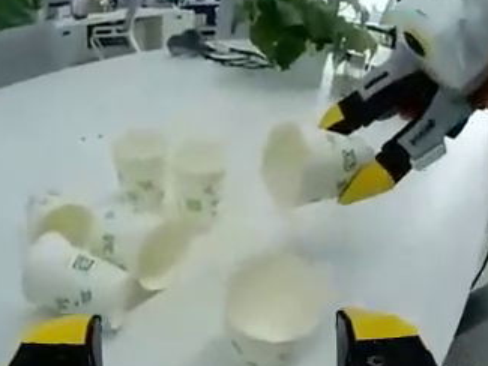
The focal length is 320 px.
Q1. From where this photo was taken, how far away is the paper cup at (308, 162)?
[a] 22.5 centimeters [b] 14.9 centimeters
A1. a

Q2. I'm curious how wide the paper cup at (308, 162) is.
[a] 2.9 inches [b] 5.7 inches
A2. a

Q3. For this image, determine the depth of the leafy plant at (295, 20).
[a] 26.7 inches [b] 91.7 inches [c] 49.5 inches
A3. a

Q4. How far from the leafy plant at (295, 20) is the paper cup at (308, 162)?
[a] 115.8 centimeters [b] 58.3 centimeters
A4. b

